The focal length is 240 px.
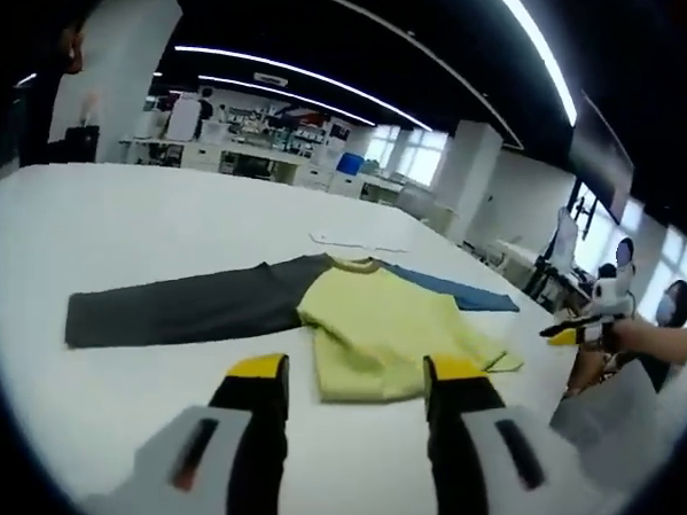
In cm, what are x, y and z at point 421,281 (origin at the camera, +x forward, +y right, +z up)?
(53.2, 17.8, -5.5)

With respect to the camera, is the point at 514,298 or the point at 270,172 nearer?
the point at 514,298

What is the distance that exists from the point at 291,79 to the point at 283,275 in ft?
21.484

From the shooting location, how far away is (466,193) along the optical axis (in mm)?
4093

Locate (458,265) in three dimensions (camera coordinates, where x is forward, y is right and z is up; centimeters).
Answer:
(75.4, 38.7, -2.8)

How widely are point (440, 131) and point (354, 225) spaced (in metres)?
5.829

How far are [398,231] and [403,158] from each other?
5885 millimetres

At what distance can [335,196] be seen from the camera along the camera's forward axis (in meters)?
1.147

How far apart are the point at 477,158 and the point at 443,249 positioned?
4095 mm

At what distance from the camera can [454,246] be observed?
1.016 metres

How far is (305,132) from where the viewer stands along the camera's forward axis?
572.6 cm

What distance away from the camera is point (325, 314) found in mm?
323

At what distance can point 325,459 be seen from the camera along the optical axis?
0.149m

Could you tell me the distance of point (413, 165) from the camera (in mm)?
5716

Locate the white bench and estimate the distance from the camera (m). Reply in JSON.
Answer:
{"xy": [148, 233], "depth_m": 0.350}

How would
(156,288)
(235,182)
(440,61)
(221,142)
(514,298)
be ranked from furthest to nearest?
(440,61)
(221,142)
(235,182)
(514,298)
(156,288)

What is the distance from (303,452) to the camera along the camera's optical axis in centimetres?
15.0

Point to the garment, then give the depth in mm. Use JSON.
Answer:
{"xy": [366, 325], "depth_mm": 326}

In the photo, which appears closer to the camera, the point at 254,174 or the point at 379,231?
the point at 379,231
